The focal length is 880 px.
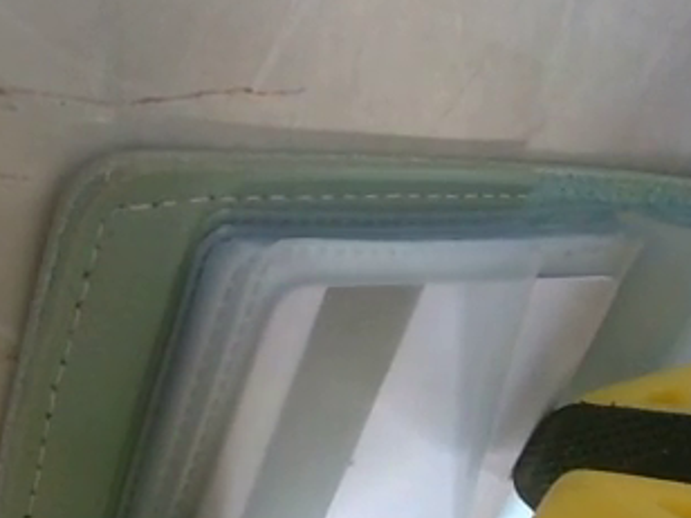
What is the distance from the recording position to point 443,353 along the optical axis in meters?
0.10

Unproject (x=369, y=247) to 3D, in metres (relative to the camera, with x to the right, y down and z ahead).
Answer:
(0.002, -0.001, 0.086)

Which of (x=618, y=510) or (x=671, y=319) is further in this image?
(x=671, y=319)

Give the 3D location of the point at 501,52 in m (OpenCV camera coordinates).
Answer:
(0.015, -0.021, 0.093)

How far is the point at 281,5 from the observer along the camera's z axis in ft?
0.23

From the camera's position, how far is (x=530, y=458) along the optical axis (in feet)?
0.41

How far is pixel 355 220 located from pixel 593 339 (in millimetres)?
56

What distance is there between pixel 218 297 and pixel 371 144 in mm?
22

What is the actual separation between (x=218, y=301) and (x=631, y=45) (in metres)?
0.06

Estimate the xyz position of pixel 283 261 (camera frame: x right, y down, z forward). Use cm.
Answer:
(-0.6, 0.0, 7.9)

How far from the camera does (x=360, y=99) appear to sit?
83 millimetres

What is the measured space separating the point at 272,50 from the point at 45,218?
2.3cm

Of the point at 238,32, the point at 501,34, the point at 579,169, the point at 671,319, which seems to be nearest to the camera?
the point at 238,32

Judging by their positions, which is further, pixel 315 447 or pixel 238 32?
pixel 315 447

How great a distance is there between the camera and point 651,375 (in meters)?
0.13

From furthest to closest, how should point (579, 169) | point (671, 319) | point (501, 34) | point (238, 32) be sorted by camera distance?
point (671, 319)
point (579, 169)
point (501, 34)
point (238, 32)

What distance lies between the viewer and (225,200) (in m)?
0.08

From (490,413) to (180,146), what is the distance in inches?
2.54

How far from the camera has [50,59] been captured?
60mm

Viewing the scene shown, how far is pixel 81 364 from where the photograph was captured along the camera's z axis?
0.243 feet

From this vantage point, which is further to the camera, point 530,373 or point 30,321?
point 530,373

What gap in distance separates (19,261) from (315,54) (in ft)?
0.10

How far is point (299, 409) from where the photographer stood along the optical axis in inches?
3.55
